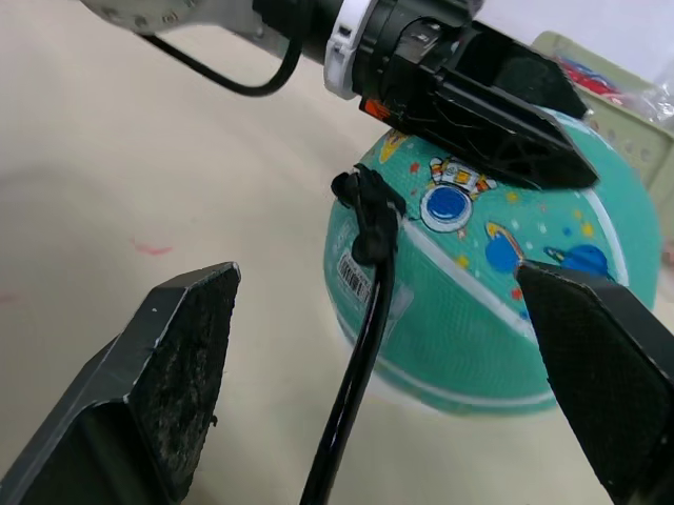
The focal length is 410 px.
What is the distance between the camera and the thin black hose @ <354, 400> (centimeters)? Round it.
13cm.
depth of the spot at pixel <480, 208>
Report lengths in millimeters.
171mm.
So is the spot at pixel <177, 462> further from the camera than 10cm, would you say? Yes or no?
No.
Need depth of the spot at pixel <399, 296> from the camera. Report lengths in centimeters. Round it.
18cm.
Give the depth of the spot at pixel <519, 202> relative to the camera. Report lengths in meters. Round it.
0.17m.
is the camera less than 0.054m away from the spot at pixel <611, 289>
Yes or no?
No.
